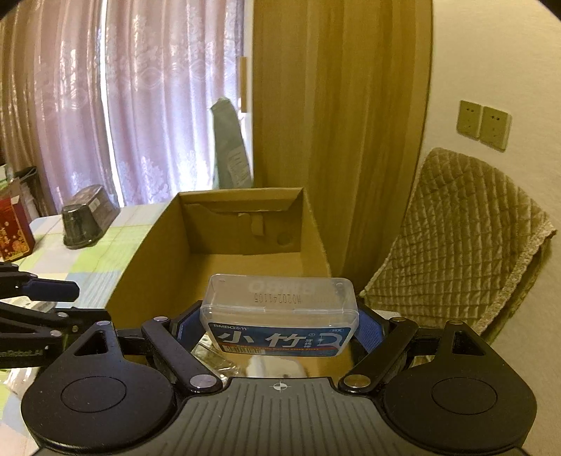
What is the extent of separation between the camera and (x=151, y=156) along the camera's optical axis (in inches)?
52.77

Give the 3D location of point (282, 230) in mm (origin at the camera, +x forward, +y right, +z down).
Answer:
(449, 3, -21)

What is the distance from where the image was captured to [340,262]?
0.885m

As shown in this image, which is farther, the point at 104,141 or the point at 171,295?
the point at 104,141

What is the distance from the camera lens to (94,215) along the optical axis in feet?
1.641

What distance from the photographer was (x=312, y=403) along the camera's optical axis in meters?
0.050

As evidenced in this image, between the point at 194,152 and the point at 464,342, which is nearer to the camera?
the point at 464,342

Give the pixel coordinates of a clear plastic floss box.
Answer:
[278, 316]

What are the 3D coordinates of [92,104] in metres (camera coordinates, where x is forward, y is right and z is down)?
(1.051, -1.078, -0.791)

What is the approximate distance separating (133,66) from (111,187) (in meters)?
0.741

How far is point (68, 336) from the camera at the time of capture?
0.106m

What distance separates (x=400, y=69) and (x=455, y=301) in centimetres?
60.2

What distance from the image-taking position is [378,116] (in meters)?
0.614

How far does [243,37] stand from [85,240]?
46.99 inches

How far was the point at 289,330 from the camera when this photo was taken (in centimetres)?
11.2

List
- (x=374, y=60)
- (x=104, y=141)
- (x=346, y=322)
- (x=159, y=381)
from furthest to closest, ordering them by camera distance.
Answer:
(x=104, y=141) → (x=374, y=60) → (x=346, y=322) → (x=159, y=381)

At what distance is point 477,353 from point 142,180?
166.3cm

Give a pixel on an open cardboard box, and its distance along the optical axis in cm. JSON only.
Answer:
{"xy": [242, 224], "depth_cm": 43.6}

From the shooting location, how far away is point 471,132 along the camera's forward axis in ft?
1.522

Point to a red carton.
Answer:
(14,228)

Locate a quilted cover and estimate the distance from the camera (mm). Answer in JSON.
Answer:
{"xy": [462, 239], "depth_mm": 479}
